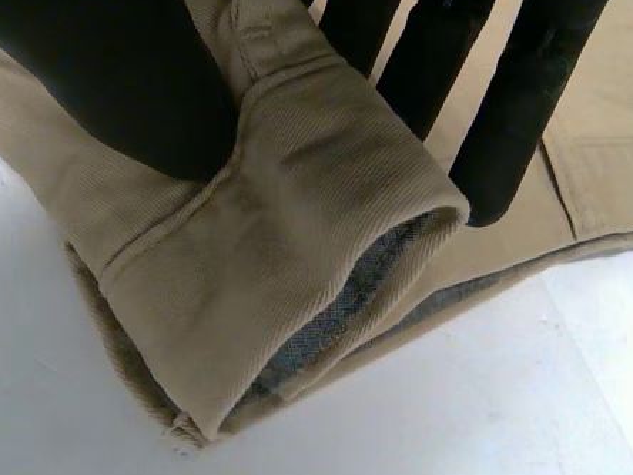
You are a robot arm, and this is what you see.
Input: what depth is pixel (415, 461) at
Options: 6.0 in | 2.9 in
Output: 6.0 in
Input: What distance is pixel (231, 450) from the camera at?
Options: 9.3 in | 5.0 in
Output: 5.0 in
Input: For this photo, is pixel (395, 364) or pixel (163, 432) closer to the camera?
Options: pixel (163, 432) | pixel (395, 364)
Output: pixel (163, 432)
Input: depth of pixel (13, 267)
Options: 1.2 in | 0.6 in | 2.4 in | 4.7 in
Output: 4.7 in
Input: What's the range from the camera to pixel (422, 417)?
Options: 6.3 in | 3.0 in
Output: 6.3 in
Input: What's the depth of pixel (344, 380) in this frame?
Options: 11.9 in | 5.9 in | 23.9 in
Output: 5.9 in
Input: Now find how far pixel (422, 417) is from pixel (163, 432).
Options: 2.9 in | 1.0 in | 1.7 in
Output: 2.9 in
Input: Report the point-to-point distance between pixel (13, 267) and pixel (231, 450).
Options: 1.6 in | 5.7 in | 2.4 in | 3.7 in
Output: 2.4 in
